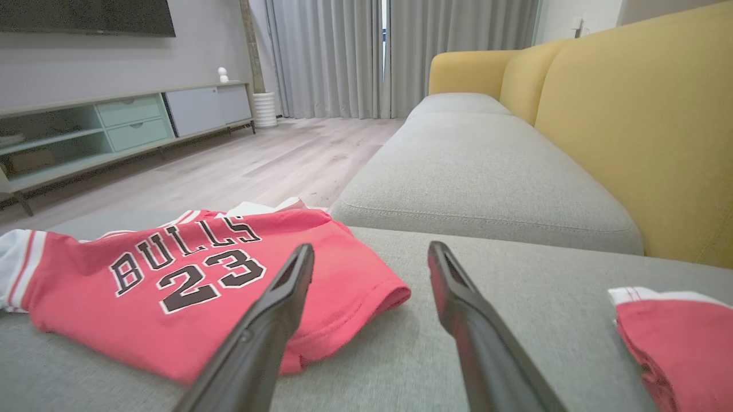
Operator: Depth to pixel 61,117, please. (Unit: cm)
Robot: approx. 157.8 centimeters
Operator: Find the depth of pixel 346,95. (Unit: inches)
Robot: approx. 135.7 inches
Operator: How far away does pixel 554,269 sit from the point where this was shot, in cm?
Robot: approx. 29.4 centimeters
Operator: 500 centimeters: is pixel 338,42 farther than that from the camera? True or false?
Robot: false
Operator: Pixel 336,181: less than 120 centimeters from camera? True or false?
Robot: false
